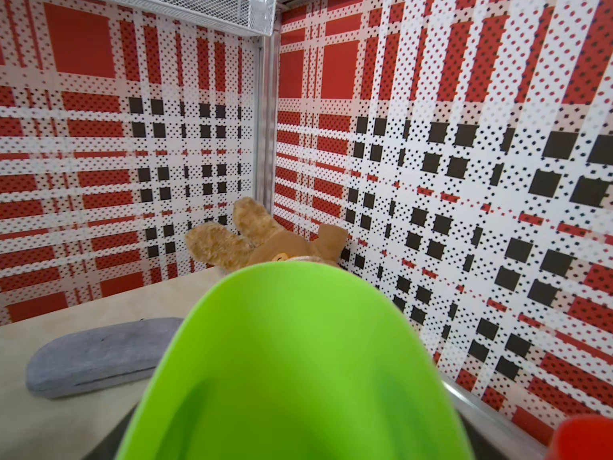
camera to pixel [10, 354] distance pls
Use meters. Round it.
Roughly 0.30 meters.
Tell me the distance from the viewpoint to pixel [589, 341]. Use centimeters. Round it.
Roughly 28 centimeters.
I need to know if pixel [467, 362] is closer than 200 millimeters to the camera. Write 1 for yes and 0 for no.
0
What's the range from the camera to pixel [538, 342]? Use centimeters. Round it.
Roughly 31 centimeters.
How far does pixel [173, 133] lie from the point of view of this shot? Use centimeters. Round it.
Roughly 45 centimeters.
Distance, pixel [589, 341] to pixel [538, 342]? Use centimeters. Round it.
Roughly 4 centimeters.
